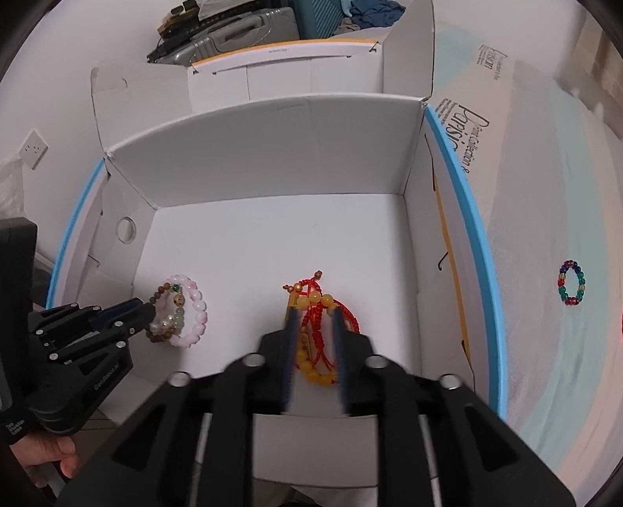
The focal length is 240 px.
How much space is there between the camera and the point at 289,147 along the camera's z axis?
0.667ft

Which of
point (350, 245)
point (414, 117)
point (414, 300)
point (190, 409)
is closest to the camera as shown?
point (190, 409)

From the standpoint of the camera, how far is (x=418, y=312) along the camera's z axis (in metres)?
0.19

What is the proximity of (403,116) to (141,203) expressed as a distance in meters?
0.32

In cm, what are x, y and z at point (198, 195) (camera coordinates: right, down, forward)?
(-13.7, -7.0, 26.6)

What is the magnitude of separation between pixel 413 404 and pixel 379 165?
0.683 ft

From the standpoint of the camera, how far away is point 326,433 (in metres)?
0.17

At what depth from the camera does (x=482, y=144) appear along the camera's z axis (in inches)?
11.16

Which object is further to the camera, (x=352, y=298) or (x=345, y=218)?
(x=345, y=218)

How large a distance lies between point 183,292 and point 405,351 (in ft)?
0.74

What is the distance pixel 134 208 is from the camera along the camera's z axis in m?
0.25

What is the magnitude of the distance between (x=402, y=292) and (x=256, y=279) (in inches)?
5.35

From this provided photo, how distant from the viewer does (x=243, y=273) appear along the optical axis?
232 millimetres

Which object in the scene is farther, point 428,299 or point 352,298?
point 352,298

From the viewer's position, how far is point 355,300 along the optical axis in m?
0.21

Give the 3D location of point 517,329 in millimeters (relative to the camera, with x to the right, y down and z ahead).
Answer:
(209, 78, 170)

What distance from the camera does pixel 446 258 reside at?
0.446 feet
